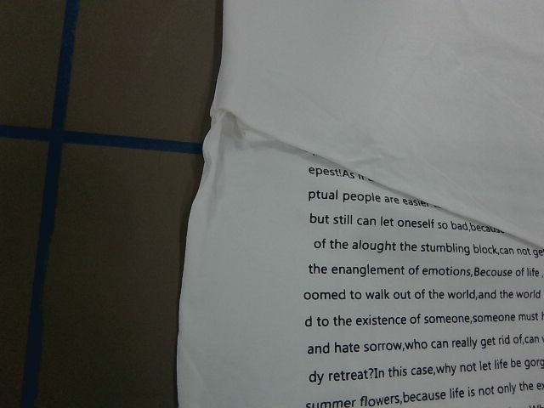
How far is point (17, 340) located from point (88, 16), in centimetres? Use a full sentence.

The straight-line distance between point (17, 340) and point (88, 16) is 26.5 cm.

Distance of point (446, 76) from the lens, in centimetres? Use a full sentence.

The distance between the lens and point (446, 76) is 43.1 cm.

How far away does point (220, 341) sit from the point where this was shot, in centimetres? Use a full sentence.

The distance between the camera and point (220, 341) comes out to 31.8 cm.

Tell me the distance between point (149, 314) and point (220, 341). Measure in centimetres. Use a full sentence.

distance from point (149, 314) to point (220, 341) is roughly 6.1 cm

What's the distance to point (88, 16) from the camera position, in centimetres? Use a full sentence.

Point (88, 16) sits 33.6 cm from the camera.

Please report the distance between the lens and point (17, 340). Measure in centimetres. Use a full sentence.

The range from the camera to point (17, 340) is 28.1 cm.

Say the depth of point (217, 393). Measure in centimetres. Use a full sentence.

The range from the camera to point (217, 393) is 31.0 cm.

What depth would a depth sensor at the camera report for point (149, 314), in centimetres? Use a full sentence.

By my estimate, point (149, 314) is 30.8 cm from the camera.

